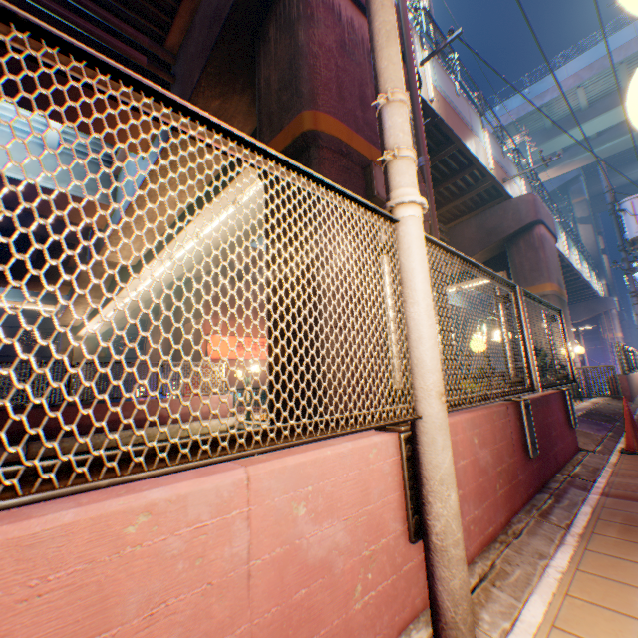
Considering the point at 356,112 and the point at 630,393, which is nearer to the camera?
the point at 356,112

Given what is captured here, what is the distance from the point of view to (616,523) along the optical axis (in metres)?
2.74

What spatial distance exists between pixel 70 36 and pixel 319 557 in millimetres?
9604

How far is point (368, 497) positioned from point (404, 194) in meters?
1.74

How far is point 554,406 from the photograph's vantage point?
15.0 ft

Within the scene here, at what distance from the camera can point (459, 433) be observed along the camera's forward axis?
2.45 m

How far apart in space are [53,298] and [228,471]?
28611mm

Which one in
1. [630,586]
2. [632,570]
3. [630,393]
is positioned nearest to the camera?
[630,586]

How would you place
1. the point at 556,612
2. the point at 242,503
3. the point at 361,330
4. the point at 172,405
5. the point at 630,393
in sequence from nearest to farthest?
the point at 242,503 → the point at 556,612 → the point at 361,330 → the point at 172,405 → the point at 630,393

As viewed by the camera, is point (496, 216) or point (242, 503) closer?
point (242, 503)

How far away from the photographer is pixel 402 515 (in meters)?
1.80

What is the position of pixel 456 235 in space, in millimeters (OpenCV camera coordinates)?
(7144, -4338, 16625)

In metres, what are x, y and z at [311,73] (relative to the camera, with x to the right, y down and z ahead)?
(-0.11, -3.58, 4.64)

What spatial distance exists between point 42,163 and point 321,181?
104cm

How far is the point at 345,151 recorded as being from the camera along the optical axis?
4746mm

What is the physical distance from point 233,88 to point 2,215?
735cm

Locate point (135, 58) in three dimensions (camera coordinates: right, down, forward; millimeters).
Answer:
(-3923, -5561, 6805)

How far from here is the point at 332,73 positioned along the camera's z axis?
15.9 feet

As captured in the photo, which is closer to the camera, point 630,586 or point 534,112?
point 630,586

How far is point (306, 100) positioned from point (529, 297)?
4069 mm

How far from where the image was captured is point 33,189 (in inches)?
399

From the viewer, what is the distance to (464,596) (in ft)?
5.10

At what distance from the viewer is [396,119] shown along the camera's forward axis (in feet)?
6.84
